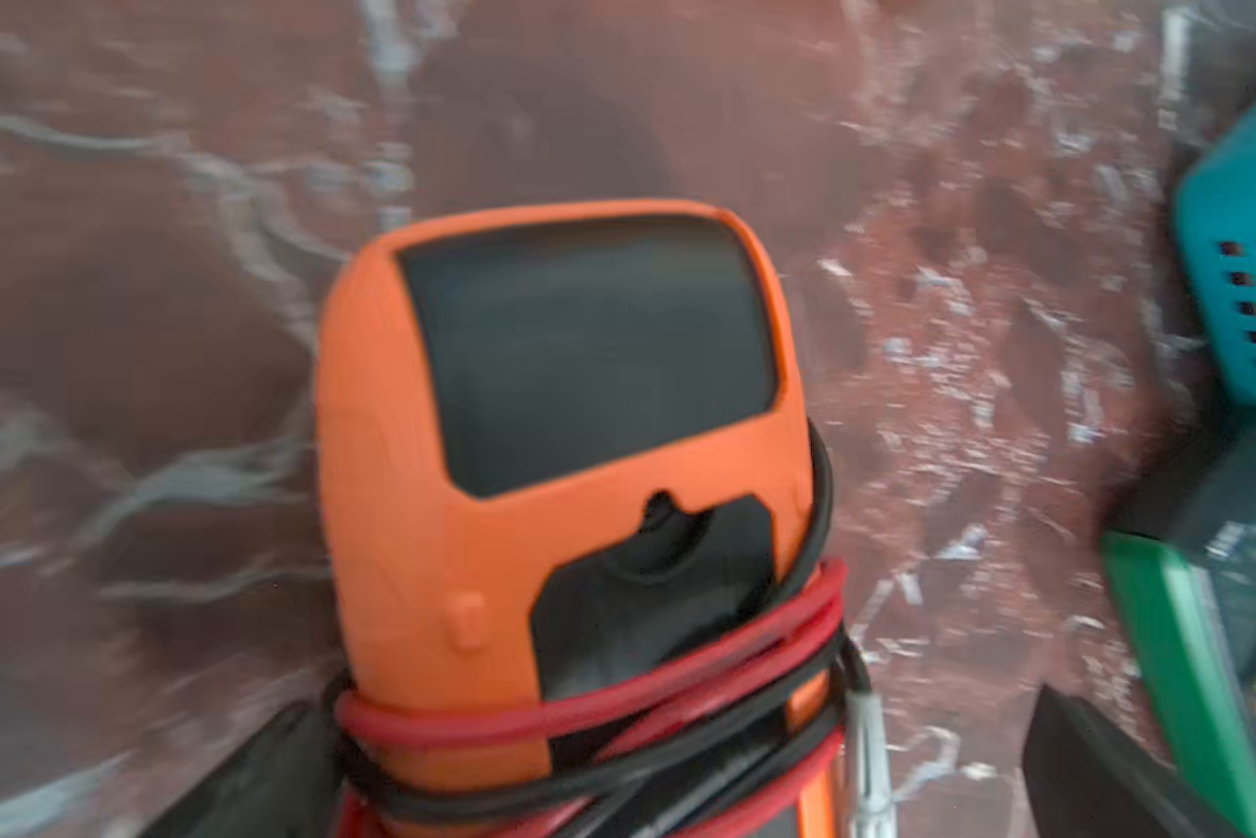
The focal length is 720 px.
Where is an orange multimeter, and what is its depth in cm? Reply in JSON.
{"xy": [574, 468], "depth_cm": 9.6}
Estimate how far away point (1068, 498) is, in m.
0.22
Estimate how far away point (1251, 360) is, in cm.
24.9
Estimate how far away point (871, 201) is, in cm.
18.8
